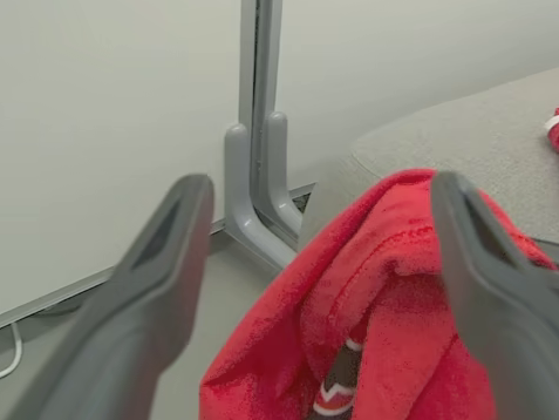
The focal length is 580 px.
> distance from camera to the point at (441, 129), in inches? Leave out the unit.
24.5
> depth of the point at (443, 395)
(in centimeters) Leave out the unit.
16.2
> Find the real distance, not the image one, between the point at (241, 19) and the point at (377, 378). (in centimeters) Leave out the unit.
69.3
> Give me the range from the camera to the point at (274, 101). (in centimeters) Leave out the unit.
89.4
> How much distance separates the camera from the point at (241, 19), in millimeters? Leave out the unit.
780
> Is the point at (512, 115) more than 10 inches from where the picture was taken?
Yes.
